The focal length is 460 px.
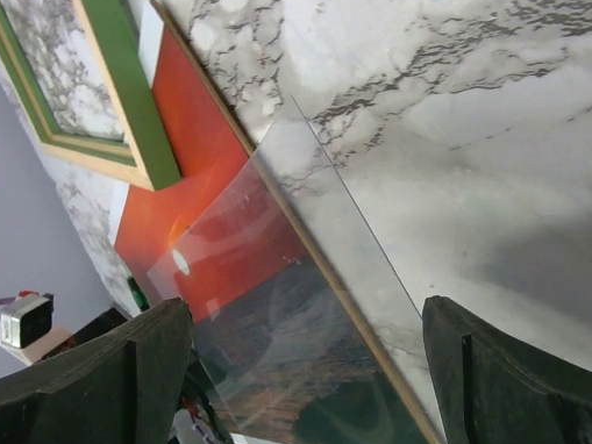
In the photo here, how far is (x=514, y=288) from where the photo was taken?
141 mm

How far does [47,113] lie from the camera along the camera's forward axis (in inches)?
20.90

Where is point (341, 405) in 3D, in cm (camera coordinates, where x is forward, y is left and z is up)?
(27.2, -2.8, -11.2)

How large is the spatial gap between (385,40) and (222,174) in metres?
0.138

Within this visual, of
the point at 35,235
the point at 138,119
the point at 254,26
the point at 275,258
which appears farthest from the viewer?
the point at 35,235

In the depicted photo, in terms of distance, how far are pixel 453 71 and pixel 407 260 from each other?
0.245 ft

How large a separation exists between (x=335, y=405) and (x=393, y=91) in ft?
0.669

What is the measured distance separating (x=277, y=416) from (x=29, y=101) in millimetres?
433

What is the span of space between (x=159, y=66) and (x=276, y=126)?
0.093m

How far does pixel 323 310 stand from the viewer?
23.8 centimetres

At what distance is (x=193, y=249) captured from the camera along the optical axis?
35.5cm

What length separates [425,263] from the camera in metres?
0.169

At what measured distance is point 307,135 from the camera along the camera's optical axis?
0.192 meters

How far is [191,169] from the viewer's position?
28.6cm

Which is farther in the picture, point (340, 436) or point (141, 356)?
point (340, 436)

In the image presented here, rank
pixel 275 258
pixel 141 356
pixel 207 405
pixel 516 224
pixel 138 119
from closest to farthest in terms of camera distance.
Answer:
pixel 141 356 < pixel 516 224 < pixel 275 258 < pixel 138 119 < pixel 207 405

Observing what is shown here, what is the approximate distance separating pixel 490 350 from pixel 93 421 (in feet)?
0.256

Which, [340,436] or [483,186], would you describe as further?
[340,436]

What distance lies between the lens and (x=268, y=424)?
40.7 centimetres

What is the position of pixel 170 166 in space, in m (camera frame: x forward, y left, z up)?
(0.297, 0.079, 0.035)

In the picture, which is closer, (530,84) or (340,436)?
(530,84)

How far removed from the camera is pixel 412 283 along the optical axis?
0.585 feet

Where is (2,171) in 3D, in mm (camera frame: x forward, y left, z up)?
(759, 467, 80)
